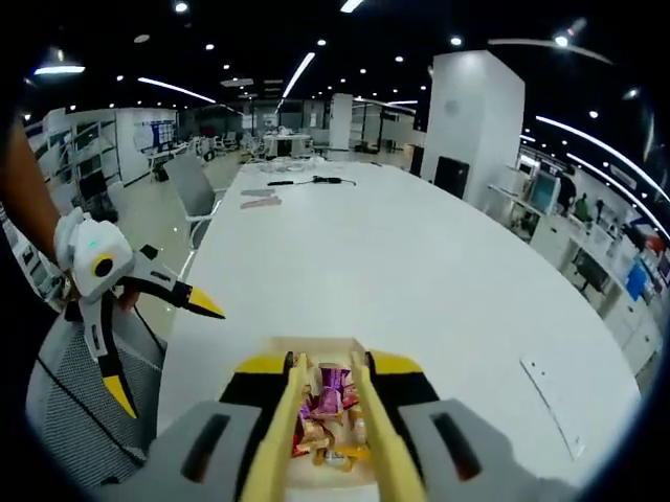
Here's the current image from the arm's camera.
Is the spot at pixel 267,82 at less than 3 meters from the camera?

No

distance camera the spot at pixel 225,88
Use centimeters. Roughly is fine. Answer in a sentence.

In camera coordinates, the spot at pixel 225,88 has a depth of 456 centimeters.

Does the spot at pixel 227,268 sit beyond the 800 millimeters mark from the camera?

No

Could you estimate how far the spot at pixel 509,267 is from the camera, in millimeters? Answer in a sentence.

From the viewpoint of this photo, the spot at pixel 509,267 is 515 millimeters away.

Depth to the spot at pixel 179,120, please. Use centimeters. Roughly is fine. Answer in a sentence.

The spot at pixel 179,120 is at a depth of 477 centimeters.

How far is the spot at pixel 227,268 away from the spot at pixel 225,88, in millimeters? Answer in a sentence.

The vector from the spot at pixel 227,268 to the spot at pixel 225,88 has a length of 7141 millimeters.

